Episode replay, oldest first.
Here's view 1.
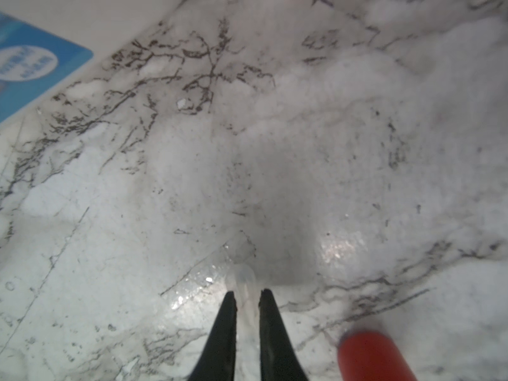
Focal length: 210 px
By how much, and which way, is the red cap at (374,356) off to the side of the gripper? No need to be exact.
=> right 2 inches
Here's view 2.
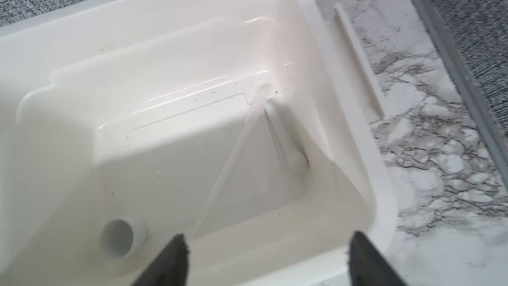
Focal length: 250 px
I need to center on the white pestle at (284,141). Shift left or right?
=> right
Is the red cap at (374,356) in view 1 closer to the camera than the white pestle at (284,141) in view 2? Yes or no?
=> yes
